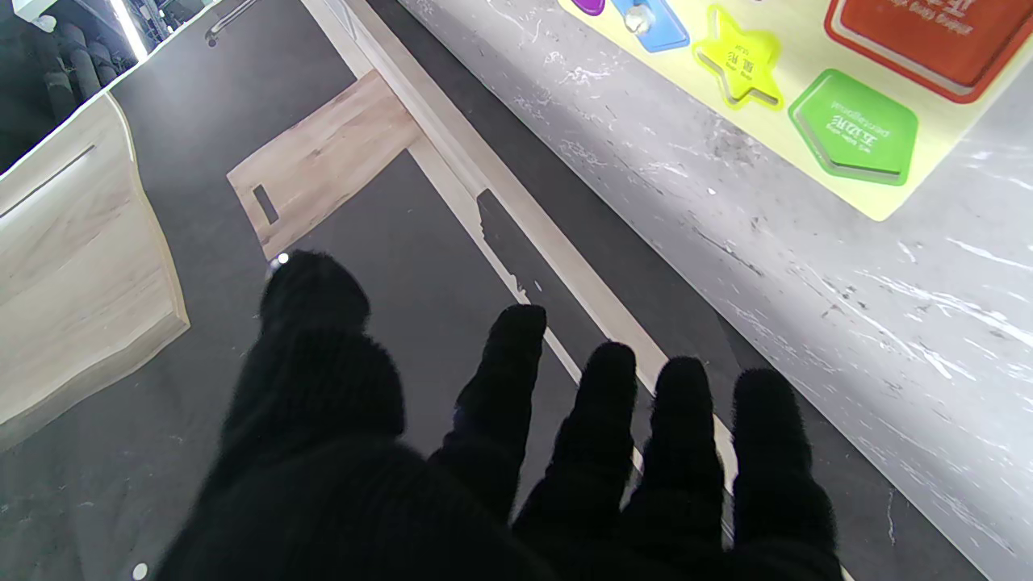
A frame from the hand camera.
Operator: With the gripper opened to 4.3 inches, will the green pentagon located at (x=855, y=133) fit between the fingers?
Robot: Yes
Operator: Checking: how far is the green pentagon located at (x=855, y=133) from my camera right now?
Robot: 16.2 centimetres
